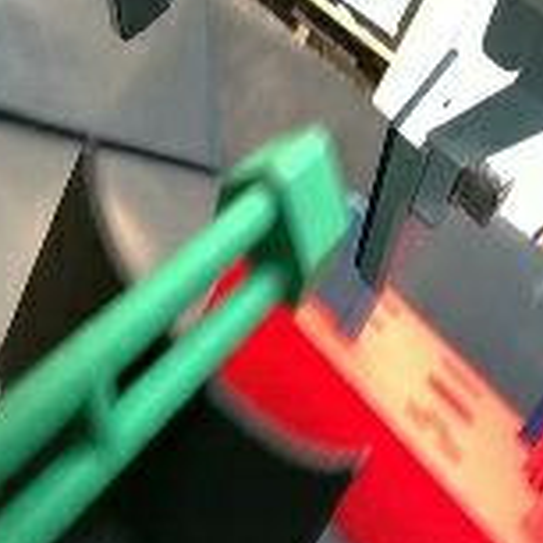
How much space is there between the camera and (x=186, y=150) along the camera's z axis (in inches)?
22.39

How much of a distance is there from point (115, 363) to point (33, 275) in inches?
3.08

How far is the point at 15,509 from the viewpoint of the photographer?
128 millimetres

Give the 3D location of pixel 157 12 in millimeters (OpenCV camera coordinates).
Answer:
(-35, -60, 164)

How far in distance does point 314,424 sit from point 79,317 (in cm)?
14.0

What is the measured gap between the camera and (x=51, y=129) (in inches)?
15.75

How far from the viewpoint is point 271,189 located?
17.3 centimetres

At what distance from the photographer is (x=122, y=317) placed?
0.139 metres

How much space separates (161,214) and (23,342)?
0.785ft

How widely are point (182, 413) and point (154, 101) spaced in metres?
0.395

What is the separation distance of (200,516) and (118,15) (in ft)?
0.376

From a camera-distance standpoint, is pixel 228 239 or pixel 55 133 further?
pixel 55 133

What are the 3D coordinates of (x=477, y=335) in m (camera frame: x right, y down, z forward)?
(0.194, 0.044, 0.546)

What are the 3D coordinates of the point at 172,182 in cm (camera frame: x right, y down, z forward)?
(-9.3, -6.2, 50.6)

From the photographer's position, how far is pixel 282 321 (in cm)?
29.4

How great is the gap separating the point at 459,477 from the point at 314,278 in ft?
0.455

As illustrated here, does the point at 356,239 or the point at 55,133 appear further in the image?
the point at 55,133

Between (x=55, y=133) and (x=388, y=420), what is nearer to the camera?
(x=388, y=420)

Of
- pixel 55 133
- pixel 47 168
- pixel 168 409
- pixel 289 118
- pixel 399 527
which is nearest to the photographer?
pixel 168 409

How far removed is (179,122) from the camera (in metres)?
0.562

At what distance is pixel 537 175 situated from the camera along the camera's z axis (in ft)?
2.009

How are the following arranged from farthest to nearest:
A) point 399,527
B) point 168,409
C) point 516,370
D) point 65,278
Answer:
point 516,370 → point 399,527 → point 65,278 → point 168,409

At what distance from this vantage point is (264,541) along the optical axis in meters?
0.162
